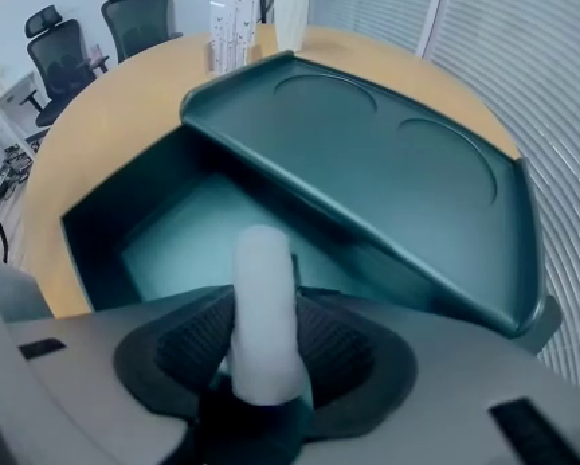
Query: At what distance from the camera does pixel (230, 50) appear? A rough figure will do.
Result: 232 millimeters.
Query: What distance separates the lid at pixel (383, 161) from the camera? A rough figure will do.
Result: 109 millimeters.
